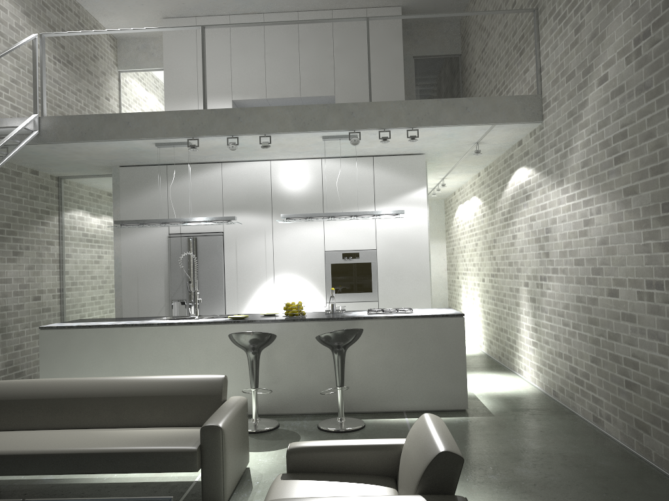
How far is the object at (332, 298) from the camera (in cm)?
651.2
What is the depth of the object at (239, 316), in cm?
614.5
